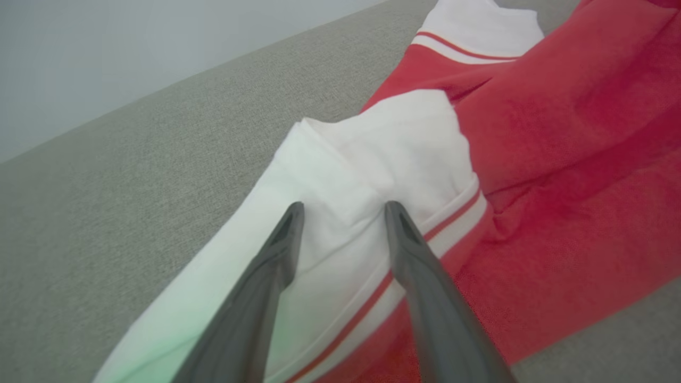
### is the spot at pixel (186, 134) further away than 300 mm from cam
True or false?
false

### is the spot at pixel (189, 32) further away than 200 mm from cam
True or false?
true

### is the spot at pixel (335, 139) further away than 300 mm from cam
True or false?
false

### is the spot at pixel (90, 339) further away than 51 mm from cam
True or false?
true

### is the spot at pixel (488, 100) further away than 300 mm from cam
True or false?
false

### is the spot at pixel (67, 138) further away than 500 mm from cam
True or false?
false

